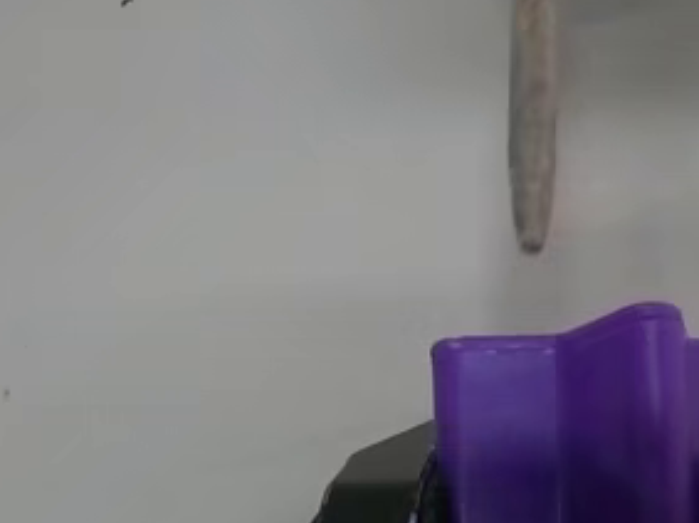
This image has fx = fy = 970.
* **distance from camera to the spot at [542, 178]:** 12 cm
* **distance from camera to the purple block near [601, 494]:** 8 cm
* **distance from camera to the spot at [532, 97]:** 12 cm
* **distance from camera to the spot at [621, 107]:** 12 cm
* **distance from camera to the spot at [623, 442]:** 8 cm
* **distance from camera to the spot at [556, 134]:** 12 cm
* **the spot at [485, 277] camera distance:** 12 cm
